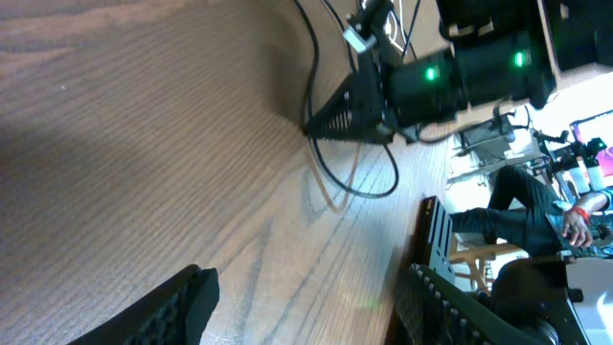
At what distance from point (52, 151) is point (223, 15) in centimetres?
20.4

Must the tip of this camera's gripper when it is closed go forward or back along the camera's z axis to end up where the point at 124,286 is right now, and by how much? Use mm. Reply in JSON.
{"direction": "forward", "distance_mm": 83}

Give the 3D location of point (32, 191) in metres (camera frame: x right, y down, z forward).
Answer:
(-0.145, 0.009, 0.161)

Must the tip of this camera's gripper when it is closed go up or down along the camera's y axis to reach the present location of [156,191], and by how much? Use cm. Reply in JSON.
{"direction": "up", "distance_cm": 2.2}

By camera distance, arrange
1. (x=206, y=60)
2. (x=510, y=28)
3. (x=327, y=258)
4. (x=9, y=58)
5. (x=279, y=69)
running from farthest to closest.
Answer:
(x=279, y=69) > (x=327, y=258) > (x=206, y=60) > (x=510, y=28) > (x=9, y=58)

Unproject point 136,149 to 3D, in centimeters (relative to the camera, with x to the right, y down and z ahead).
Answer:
(-11.5, -1.5, 20.6)

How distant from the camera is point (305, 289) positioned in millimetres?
276

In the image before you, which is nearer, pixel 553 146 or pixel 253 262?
pixel 253 262

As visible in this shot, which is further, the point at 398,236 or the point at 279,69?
the point at 398,236

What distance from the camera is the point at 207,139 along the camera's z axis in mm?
249

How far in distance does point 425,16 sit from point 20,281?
796 millimetres

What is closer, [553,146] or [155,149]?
[155,149]

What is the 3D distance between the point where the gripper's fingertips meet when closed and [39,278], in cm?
14.7

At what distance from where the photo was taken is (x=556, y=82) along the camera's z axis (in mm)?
205

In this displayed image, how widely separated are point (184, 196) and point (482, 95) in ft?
0.765

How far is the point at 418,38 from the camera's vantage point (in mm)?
731

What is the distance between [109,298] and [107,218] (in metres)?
0.045

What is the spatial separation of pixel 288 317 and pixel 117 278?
0.441ft

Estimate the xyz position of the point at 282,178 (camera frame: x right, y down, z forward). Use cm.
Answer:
(-2.6, 0.5, 29.6)

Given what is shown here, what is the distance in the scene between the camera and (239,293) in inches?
9.04

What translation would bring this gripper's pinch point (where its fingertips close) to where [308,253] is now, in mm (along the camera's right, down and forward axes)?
(1, 42, 197)

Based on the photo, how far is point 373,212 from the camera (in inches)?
15.55

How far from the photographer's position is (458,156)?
3647 millimetres

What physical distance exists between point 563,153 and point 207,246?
2.781m

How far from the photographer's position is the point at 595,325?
0.239m

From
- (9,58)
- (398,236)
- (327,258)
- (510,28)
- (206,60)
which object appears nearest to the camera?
(9,58)

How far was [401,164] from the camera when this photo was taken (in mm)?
500
